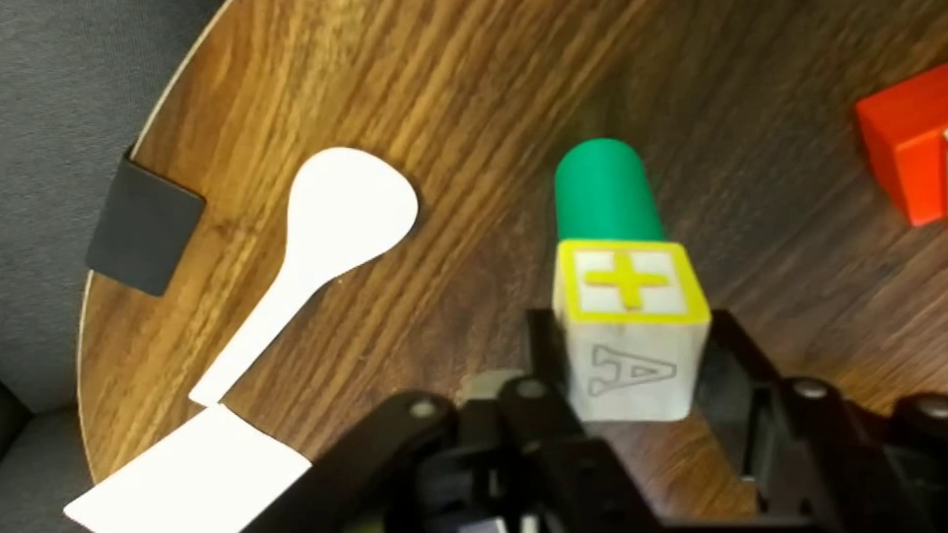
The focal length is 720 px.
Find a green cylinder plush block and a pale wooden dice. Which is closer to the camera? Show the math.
Green cylinder plush block: at (608, 212), depth ≈ 18.9 cm
Pale wooden dice: at (630, 303), depth ≈ 15.2 cm
Depths: 15.2 < 18.9
Answer: pale wooden dice
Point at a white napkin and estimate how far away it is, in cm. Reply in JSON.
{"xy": [178, 500], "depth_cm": 33.8}
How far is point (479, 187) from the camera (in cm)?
23.1
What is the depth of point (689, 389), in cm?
15.8
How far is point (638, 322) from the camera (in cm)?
14.8
